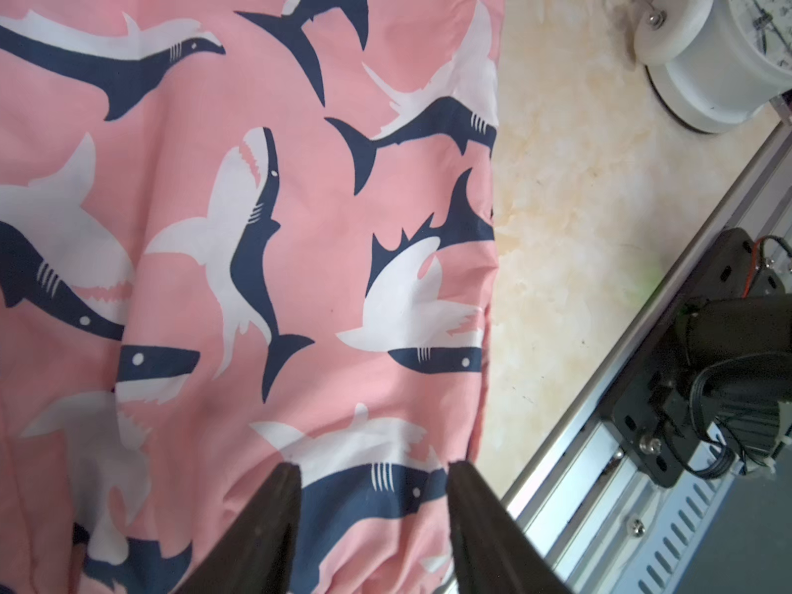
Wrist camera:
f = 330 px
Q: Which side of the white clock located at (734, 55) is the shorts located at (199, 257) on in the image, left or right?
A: left
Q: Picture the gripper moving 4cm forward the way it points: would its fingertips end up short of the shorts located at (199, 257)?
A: Yes.
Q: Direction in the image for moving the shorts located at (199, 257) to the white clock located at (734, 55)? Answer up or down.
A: up
